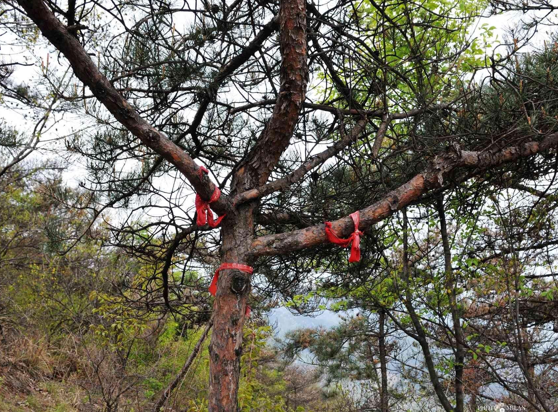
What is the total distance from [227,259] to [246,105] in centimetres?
118

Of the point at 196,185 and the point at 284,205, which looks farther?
the point at 284,205

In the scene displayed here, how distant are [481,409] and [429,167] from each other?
2.85 m

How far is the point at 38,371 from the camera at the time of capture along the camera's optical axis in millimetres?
5665

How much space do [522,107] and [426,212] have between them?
77.7 inches

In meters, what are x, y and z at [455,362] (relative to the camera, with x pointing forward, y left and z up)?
(4.49, -1.86, -1.64)

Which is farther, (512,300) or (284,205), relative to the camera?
(512,300)

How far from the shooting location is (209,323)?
3.05 metres

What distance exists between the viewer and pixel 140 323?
4.78m

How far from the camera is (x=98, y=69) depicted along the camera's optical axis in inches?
82.5

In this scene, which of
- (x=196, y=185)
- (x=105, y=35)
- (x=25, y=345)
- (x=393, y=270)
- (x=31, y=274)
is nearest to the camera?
(x=196, y=185)

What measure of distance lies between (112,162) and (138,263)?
144 centimetres

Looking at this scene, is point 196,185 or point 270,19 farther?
point 270,19

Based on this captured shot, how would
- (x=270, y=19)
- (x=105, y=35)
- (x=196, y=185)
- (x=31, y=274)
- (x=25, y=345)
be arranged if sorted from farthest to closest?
(x=31, y=274), (x=25, y=345), (x=105, y=35), (x=270, y=19), (x=196, y=185)

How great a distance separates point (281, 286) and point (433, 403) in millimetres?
3897

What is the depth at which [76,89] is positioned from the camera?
8.52 feet

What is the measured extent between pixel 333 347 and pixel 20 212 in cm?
625

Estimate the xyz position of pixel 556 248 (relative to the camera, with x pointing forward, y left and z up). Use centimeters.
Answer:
(405, -263, -40)

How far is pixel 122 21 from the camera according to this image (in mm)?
2349

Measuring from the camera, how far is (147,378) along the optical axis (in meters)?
5.12

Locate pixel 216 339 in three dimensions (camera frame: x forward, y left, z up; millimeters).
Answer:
(2335, 337, -721)

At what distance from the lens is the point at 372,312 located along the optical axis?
254 inches

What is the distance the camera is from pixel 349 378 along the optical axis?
325 inches
